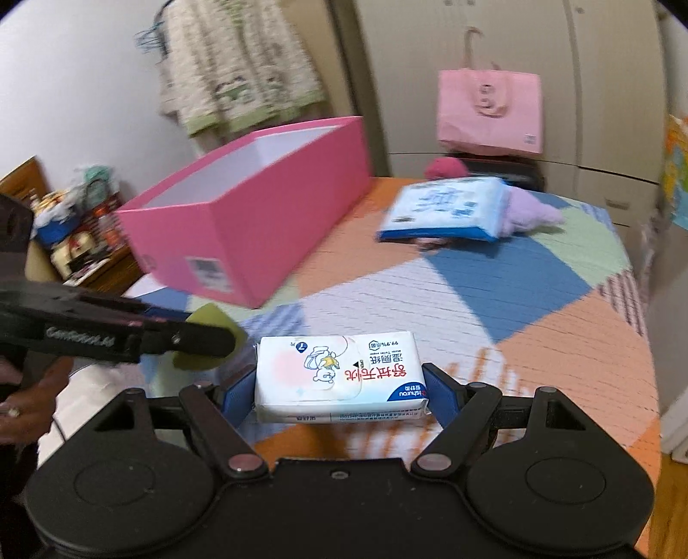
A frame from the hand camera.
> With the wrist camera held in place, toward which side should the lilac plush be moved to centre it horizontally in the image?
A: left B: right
A
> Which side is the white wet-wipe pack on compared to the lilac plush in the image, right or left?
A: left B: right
A
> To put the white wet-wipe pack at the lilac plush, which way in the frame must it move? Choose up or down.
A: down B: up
B
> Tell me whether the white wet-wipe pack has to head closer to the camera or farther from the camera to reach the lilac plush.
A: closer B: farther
B
